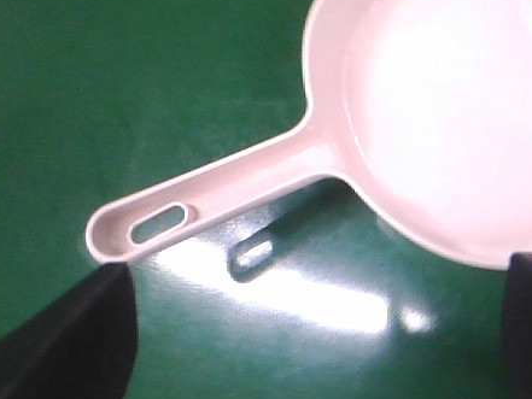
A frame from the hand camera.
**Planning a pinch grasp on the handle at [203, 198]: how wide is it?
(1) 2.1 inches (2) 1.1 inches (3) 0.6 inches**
(2) 1.1 inches

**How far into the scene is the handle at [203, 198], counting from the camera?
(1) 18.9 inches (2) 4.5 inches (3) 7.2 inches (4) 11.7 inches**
(4) 11.7 inches

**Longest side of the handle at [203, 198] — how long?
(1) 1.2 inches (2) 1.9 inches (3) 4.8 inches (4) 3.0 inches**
(3) 4.8 inches

